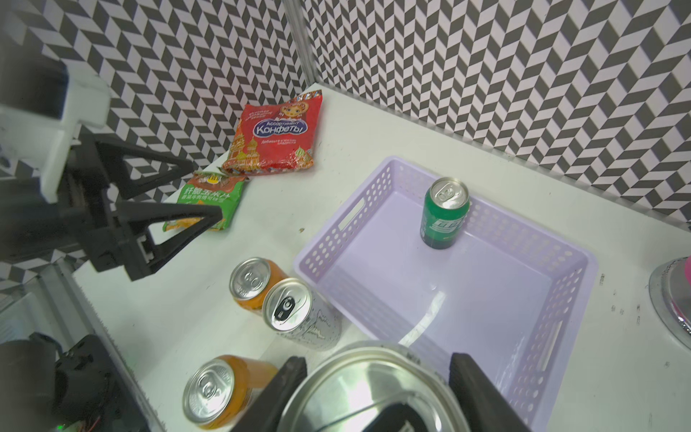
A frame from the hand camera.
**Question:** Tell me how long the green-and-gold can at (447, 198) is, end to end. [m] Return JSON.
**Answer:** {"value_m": 0.116}

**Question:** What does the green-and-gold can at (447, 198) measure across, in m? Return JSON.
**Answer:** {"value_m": 0.059}

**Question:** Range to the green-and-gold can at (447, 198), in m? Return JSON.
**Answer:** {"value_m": 0.336}

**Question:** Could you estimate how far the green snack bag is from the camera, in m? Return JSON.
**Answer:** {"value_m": 0.503}

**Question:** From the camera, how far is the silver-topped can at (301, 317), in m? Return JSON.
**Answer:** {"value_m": 0.248}

